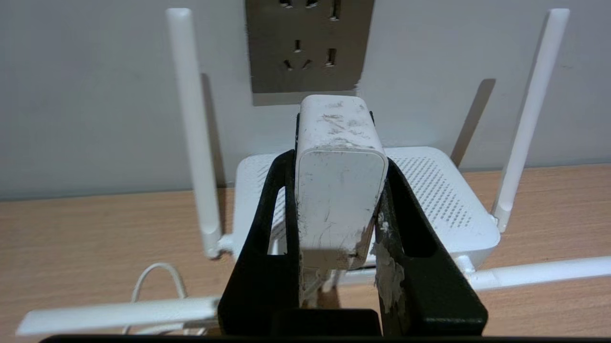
In this photo, of the spot at pixel 543,213 and the spot at pixel 60,283, the one closer to the camera is the spot at pixel 60,283.
The z-distance from the camera to the spot at pixel 530,216 is 0.284 metres.
From the viewpoint of this photo, the spot at pixel 147,159 is 0.286 metres away.
Between the spot at pixel 60,283 and the spot at pixel 103,265, the distance is 0.031 metres.
Measured in 3D, the distance from the spot at pixel 137,127 to the spot at pixel 530,216 is 0.361 metres.
Relative to the camera, the spot at pixel 137,127 sits at a depth of 0.263 metres.
